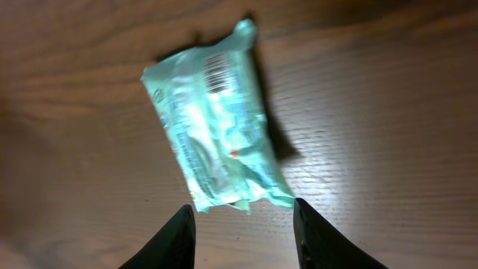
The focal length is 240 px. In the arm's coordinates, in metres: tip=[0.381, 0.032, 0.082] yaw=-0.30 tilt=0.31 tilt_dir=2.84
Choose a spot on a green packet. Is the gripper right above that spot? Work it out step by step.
Green packet: at (202, 84)
Spot straight below the gripper: (272, 141)
Offset right in the image: about -0.043 m
Offset up in the image: about 0.037 m
Image right, in the arm's axes = (cos(yaw), sin(yaw)) = (cos(-0.30), sin(-0.30)) = (0.955, -0.296)
Image up, in the arm's axes = (-sin(yaw), cos(yaw)) = (0.296, 0.955)
Move = offset right * image right + offset up * image up = -0.043 * (0.955, -0.296) + 0.037 * (0.296, 0.955) = (-0.030, 0.048) m
Target = tip + move = (0.381, 0.032) + (-0.030, 0.048) = (0.351, 0.080) m
Length of the move = sqrt((-0.030)^2 + 0.048^2) = 0.057 m
Lined up (within 0.02 m)? 0.057 >= 0.02, so no
